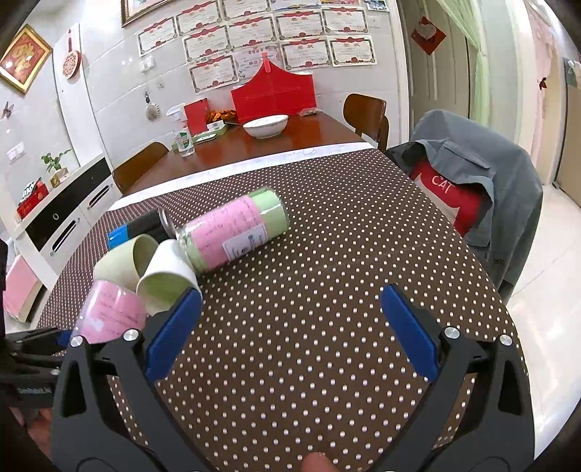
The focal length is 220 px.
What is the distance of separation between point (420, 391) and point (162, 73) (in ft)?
5.283

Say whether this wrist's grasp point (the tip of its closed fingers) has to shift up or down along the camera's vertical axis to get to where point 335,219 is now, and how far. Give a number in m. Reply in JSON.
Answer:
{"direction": "up", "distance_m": 0.043}

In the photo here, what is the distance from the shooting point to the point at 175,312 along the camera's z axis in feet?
0.276

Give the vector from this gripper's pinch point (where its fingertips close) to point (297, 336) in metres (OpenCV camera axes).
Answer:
(0.004, 0.068, 0.061)

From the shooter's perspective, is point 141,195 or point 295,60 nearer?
point 141,195

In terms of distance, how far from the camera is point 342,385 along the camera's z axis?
144 mm

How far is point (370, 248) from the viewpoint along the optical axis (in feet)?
0.857

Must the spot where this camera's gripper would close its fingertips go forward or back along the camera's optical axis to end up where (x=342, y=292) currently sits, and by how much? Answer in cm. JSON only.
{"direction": "forward", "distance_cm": 9.2}

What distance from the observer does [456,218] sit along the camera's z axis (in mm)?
460

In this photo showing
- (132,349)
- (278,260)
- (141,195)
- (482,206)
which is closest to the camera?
(132,349)

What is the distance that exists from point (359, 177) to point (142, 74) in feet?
4.782

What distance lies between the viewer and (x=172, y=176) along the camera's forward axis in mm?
625

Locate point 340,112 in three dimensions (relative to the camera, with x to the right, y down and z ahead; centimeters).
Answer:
(29.7, -68.5, 123.0)

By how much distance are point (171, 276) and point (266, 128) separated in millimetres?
624

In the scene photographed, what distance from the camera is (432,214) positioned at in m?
0.284

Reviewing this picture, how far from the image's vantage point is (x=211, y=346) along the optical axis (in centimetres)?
19.1

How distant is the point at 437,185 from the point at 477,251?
0.236 metres

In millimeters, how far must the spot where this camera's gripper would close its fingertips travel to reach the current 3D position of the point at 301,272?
124

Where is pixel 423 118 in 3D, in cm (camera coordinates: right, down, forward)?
(42.7, -34.2, 57.9)

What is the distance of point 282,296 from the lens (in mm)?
230

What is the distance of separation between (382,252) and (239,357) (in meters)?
0.196

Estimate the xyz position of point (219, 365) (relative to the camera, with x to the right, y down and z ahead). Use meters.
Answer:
(-0.069, 0.133, 0.173)

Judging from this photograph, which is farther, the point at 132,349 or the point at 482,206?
the point at 482,206

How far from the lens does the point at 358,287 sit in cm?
22.1

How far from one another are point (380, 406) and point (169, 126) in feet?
5.092

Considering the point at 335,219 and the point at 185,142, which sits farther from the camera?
the point at 185,142

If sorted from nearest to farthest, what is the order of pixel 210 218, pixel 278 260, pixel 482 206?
pixel 210 218 < pixel 278 260 < pixel 482 206
